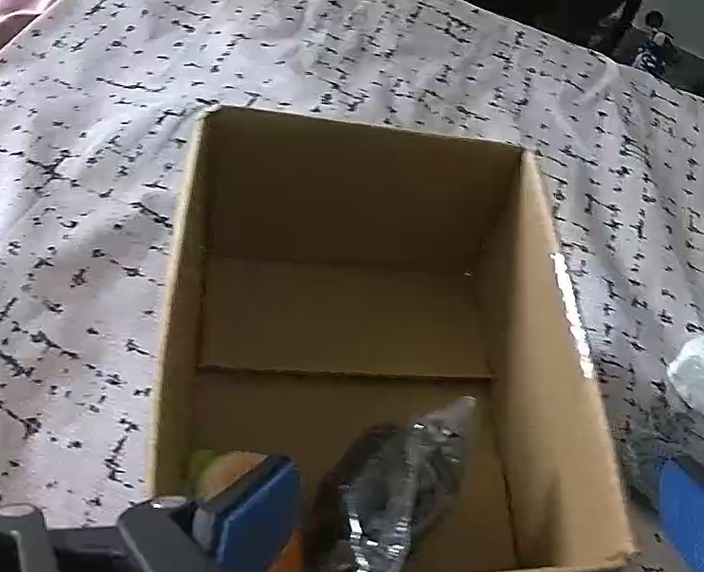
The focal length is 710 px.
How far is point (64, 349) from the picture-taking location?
313 millimetres

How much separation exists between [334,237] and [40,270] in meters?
0.15

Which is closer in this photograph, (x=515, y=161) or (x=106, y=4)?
(x=515, y=161)

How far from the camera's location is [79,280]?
0.34 m

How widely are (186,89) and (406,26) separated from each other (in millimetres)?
185

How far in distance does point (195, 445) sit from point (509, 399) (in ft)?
0.46

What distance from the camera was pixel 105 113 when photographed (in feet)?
1.38

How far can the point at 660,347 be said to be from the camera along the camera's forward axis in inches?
15.23

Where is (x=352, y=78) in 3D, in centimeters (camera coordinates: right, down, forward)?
(-0.3, -14.3, 47.4)

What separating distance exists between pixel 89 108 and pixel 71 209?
93 mm

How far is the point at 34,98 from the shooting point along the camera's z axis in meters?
0.41

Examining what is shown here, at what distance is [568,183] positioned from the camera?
0.45m

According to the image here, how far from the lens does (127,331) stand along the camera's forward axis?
32.6cm

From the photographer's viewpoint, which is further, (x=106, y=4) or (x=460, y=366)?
(x=106, y=4)

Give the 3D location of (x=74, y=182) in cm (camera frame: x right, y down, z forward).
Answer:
(-15.9, -5.8, 37.7)

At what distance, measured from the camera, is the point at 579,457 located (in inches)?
9.40

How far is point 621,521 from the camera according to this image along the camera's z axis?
20.5 cm

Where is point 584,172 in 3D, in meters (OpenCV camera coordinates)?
(0.160, -0.080, 0.470)

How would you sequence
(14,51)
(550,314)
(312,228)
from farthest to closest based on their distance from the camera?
(14,51) > (312,228) > (550,314)

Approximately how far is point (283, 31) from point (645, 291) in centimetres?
31.2

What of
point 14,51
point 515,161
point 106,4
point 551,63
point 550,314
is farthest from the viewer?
point 551,63

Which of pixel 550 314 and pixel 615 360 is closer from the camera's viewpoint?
pixel 550 314

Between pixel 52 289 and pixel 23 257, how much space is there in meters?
0.03
